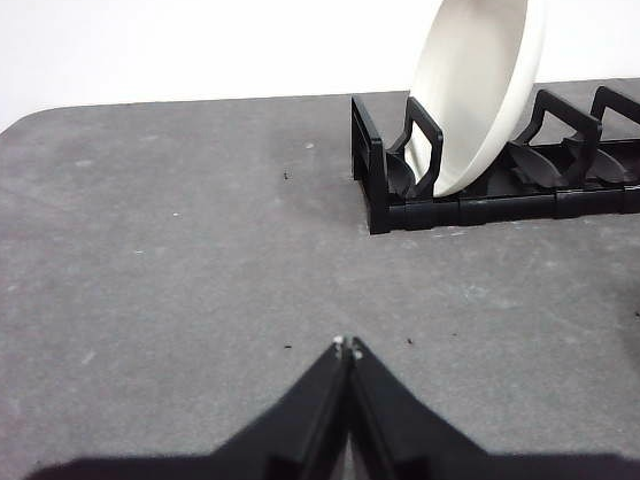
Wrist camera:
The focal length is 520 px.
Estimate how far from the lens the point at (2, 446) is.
25.8 cm

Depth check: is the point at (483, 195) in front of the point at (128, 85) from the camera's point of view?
yes

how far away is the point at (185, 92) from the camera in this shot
72.9 cm

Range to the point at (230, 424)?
26.1 cm

